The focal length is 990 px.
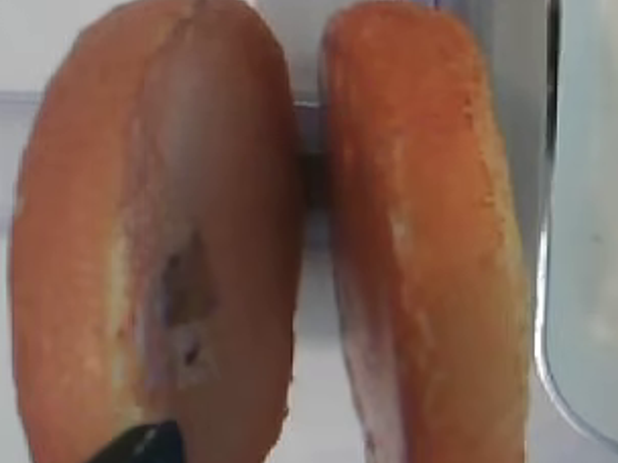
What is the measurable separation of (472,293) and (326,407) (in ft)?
0.418

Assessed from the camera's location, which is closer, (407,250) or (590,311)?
(407,250)

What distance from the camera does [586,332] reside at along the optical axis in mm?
223

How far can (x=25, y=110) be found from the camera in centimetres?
23.7

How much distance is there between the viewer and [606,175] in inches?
8.27

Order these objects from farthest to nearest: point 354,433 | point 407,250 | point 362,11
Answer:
point 354,433 > point 362,11 > point 407,250

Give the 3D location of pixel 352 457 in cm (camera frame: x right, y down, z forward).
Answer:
(1.1, 5.7, 25.2)

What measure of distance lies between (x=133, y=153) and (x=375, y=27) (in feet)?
0.130

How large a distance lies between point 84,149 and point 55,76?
0.051 feet

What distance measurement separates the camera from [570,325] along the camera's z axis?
0.734 feet

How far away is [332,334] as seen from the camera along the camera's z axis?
24.2 centimetres

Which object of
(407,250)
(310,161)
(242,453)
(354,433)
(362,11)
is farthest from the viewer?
(354,433)

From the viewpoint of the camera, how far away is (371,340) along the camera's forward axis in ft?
0.526

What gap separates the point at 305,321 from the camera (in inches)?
9.52

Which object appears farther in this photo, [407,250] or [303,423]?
[303,423]

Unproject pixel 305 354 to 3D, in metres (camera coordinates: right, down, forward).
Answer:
(-0.001, 0.030, 0.245)

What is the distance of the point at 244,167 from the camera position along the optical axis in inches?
7.00

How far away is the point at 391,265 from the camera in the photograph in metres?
0.131

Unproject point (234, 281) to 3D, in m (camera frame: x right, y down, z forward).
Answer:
(-0.012, 0.009, 0.173)

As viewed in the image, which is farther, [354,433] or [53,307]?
[354,433]

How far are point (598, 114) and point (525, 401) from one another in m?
0.092
